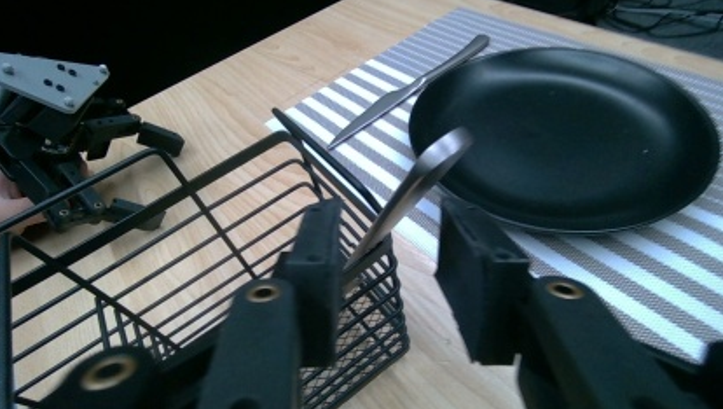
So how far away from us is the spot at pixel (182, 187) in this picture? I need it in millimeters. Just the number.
158
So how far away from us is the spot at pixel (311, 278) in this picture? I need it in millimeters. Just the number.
72
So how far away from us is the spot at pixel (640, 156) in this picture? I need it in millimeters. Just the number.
275
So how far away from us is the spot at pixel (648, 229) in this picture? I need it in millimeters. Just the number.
248
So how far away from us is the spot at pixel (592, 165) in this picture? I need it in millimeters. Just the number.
279
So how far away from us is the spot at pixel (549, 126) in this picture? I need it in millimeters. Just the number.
310
